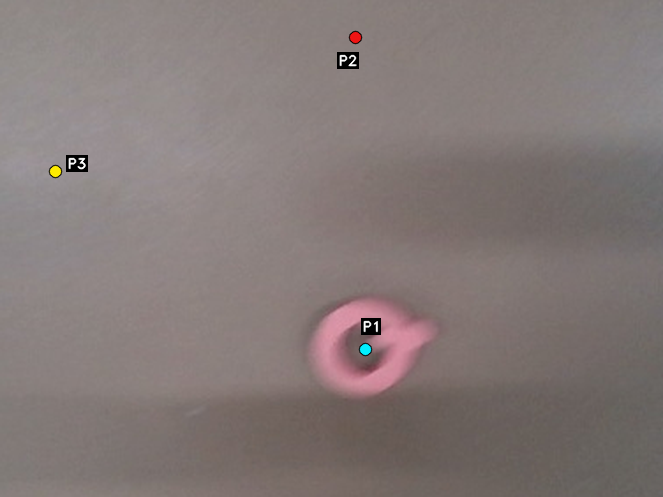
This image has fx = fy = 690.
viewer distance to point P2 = 230 mm
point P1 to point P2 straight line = 105 mm
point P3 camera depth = 239 mm
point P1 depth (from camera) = 241 mm
